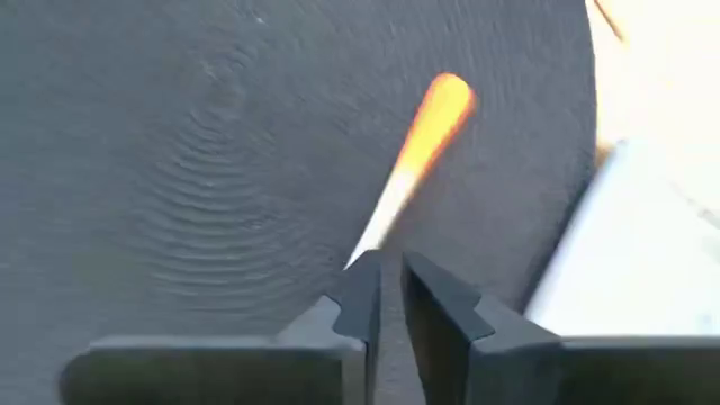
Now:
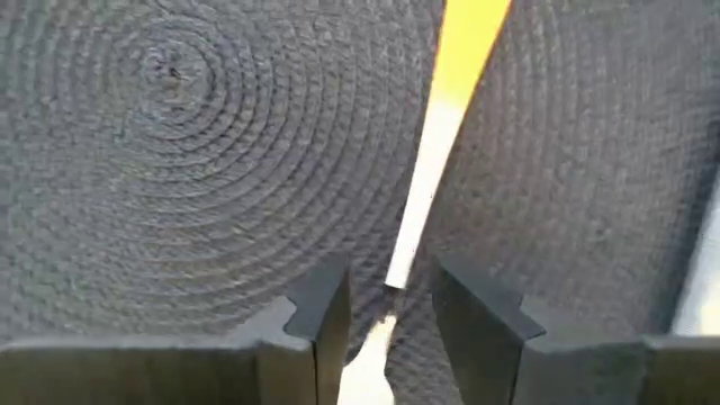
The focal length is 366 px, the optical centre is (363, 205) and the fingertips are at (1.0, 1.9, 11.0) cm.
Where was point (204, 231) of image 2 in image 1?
[214, 214]
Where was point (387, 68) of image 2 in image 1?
[375, 132]
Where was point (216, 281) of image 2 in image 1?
[214, 253]
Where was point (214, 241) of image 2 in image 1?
[220, 223]
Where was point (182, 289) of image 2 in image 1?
[185, 256]
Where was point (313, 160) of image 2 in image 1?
[307, 181]
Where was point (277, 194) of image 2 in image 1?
[276, 200]
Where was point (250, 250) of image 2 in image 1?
[247, 236]
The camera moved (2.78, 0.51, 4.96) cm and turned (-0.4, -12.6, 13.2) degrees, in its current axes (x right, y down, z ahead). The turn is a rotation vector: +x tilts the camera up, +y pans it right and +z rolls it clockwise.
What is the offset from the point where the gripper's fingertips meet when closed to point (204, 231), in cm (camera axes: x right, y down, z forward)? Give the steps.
Same point in image 1: (214, 214)
Lens distortion: small
Corrected for the turn = (214, 214) rotated by (0.4, 12.6, -13.2) degrees = (306, 234)
Disparity in x = 306 - 204 = 102 px
Pixels from centre = 306 - 363 = -57 px
Depth = (focal length * move right - pixels from centre * move ahead) / disparity = (366 * 2.78 - (-57) * 4.96) / 102 = (1017.48 - (-282.72)) / 102 = 1300.2 / 102 = 12.7 cm
Right of the camera = (x - centre x) * depth / focal length = (204 - 363) * 12.7 / 366 = -5.5 cm
Down from the camera = (y - centre y) * depth / focal length = (231 - 205) * 12.7 / 366 = 0.9 cm
From the fingertips = (right, down, depth) - fingertips = (-5.5, 0.9, 12.7) - (1.0, 1.9, 11.0) = (-6.5, -1.0, 1.7) cm
Is that point where the fingertips would close? no
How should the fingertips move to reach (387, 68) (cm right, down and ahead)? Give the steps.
Same point in image 1: (375, 132)
Lens distortion: small
Corrected for the turn = (375, 132) rotated by (0.4, 12.6, -13.2) degrees = (439, 117)
Disparity in x = 439 - 387 = 52 px
Pixels from centre = 439 - 363 = 76 px
Depth = (focal length * move right - pixels from centre * move ahead) / disparity = (366 * 2.78 - 76 * 4.96) / 52 = (1017.48 - 376.96) / 52 = 640.52 / 52 = 12.3 cm
Right of the camera = (x - centre x) * depth / focal length = (387 - 363) * 12.3 / 366 = 0.8 cm
Down from the camera = (y - centre y) * depth / focal length = (68 - 205) * 12.3 / 366 = -4.6 cm
From the fingertips = (right, down, depth) - fingertips = (0.8, -4.6, 12.3) - (1.0, 1.9, 11.0) = (-0.2, -6.5, 1.3) cm
Is that point where the fingertips would close? no
